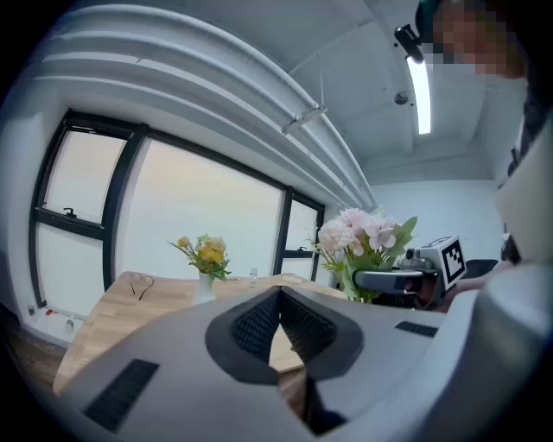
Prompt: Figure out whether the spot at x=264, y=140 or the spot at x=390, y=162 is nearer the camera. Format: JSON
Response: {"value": "spot at x=264, y=140"}

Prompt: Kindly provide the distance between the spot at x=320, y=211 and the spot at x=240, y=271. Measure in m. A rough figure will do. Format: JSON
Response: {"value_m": 1.6}

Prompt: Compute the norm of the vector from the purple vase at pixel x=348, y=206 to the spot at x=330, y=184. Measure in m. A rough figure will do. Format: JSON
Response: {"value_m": null}

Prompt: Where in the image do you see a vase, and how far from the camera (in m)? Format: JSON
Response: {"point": [206, 286], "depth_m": 0.4}

